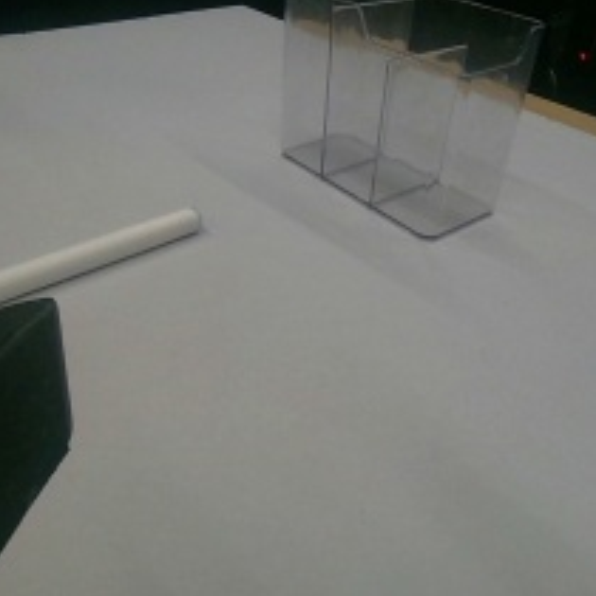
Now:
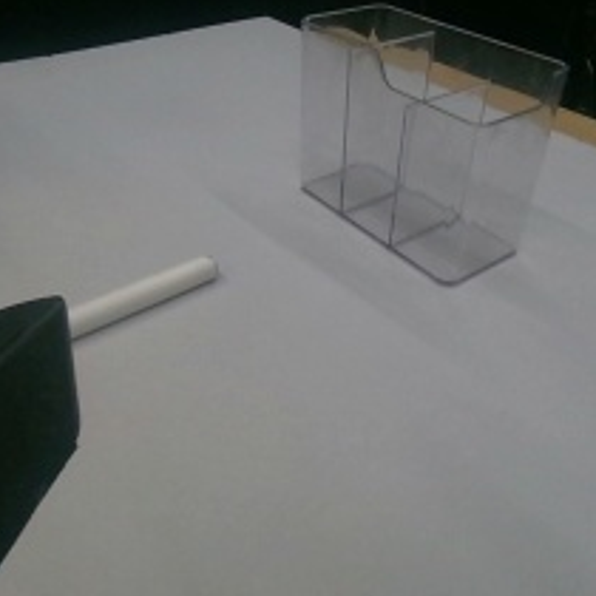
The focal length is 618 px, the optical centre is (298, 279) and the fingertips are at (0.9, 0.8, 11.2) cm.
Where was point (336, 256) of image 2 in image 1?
[317, 216]
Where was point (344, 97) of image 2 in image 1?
[327, 58]
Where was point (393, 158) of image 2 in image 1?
[374, 116]
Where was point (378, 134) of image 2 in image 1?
[360, 92]
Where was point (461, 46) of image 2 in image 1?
[439, 11]
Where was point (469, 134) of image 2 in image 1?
[450, 87]
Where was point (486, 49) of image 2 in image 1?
[464, 12]
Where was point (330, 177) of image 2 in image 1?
[310, 145]
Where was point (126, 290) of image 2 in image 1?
[106, 238]
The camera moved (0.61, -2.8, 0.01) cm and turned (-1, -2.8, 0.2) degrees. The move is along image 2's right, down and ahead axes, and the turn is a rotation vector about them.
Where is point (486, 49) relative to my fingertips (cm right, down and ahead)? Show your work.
Same point in image 1: (464, 12)
Lens distortion: small
Corrected for the turn = (464, 12) rotated by (1, 2.8, -0.2) degrees = (497, -6)
Shift in y = -6 - 49 = -55 px
Pixels from centre = -6 - 279 = -285 px
Depth = (focal length * move down - pixels from centre * move ahead) / shift = (618 * (-2.8) - (-285) * 0.01) / (-55) = (-1730.4 - (-2.85)) / (-55) = -1727.55 / (-55) = 31.4 cm
Right of the camera = (x - centre x) * depth / focal length = (486 - 298) * 31.4 / 618 = 9.6 cm
Down from the camera = (y - centre y) * depth / focal length = (49 - 279) * 31.4 / 618 = -11.7 cm
Offset = (right, down, depth) - fingertips = (9.6, -11.7, 31.4) - (0.9, 0.8, 11.2) = (8.7, -12.5, 20.2) cm
If I closed now, would that point be between the fingertips? no
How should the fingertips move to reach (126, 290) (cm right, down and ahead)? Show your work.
Same point in image 1: (106, 238)
Lens distortion: small
Corrected for the turn = (106, 238) rotated by (1, 2.8, -0.2) degrees = (138, 228)
Shift in y = 228 - 290 = -62 px
Pixels from centre = 228 - 279 = -51 px
Depth = (focal length * move down - pixels from centre * move ahead) / shift = (618 * (-2.8) - (-51) * 0.01) / (-62) = (-1730.4 - (-0.51)) / (-62) = -1729.89 / (-62) = 27.9 cm
Right of the camera = (x - centre x) * depth / focal length = (126 - 298) * 27.9 / 618 = -7.8 cm
Down from the camera = (y - centre y) * depth / focal length = (290 - 279) * 27.9 / 618 = 0.5 cm
Offset = (right, down, depth) - fingertips = (-7.8, 0.5, 27.9) - (0.9, 0.8, 11.2) = (-8.7, -0.3, 16.7) cm
If I closed now, would that point be between the fingertips? no
